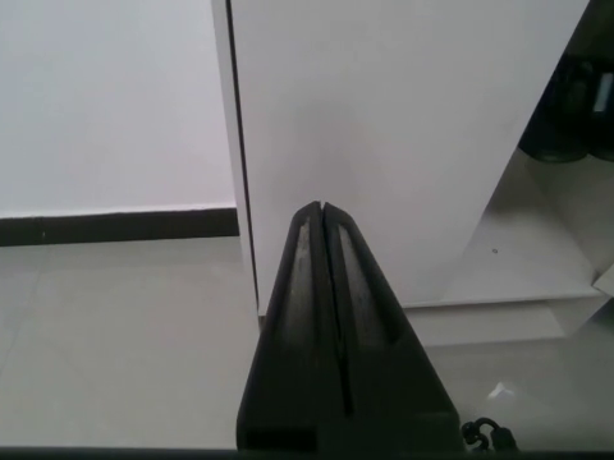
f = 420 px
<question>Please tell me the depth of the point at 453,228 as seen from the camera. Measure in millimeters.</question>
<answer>393 mm</answer>
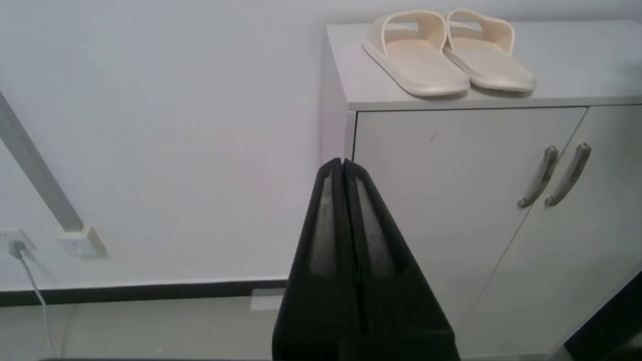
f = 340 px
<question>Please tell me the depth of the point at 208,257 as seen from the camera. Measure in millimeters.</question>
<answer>774 mm</answer>
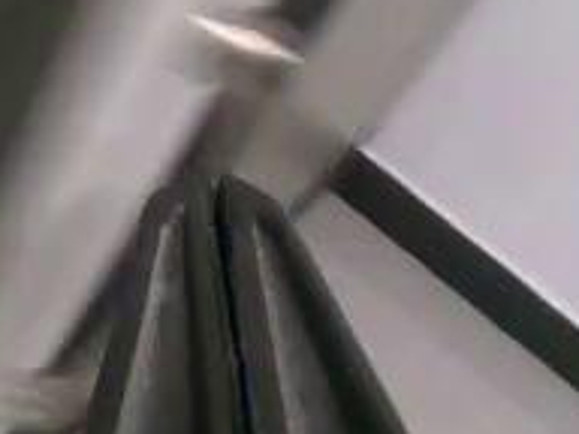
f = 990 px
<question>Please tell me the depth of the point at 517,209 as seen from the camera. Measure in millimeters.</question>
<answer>1448 mm</answer>
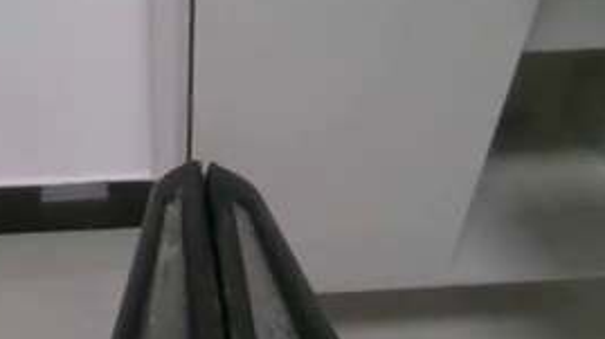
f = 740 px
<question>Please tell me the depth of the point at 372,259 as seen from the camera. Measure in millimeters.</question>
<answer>603 mm</answer>
